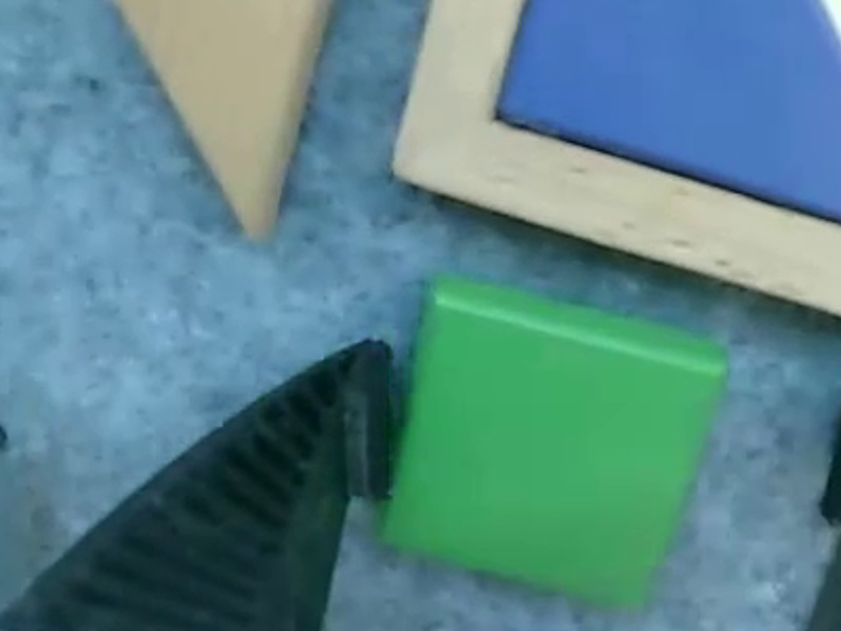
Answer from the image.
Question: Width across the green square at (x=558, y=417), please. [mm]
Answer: 34mm

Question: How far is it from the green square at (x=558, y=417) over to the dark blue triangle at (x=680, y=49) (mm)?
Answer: 44mm

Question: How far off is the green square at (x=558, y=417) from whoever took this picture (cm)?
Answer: 11.0cm

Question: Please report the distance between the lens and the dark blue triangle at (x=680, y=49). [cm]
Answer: 9.8cm

